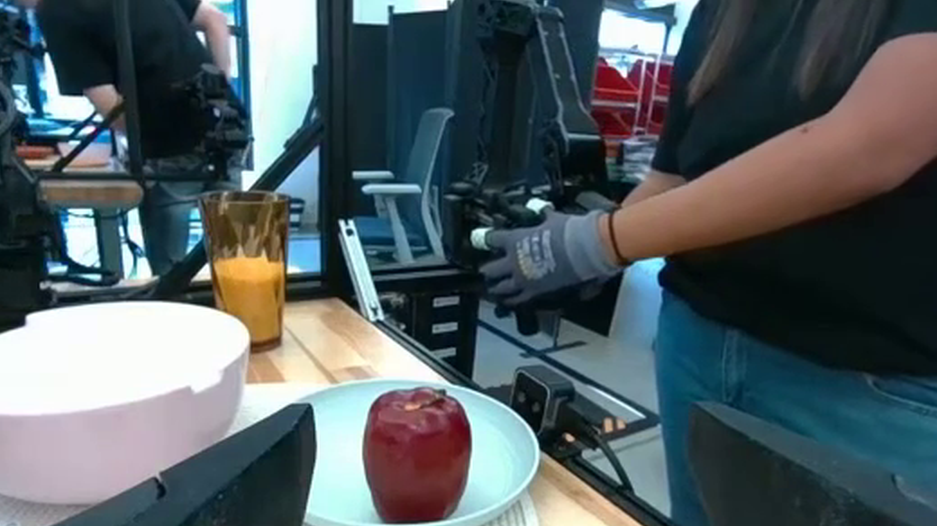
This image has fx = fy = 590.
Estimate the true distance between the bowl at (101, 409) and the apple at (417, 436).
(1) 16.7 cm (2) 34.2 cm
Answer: 1
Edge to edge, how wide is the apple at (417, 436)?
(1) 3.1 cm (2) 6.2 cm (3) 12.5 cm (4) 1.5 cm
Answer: 2
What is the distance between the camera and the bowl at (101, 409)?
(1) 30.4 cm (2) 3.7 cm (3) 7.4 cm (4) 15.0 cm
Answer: 1
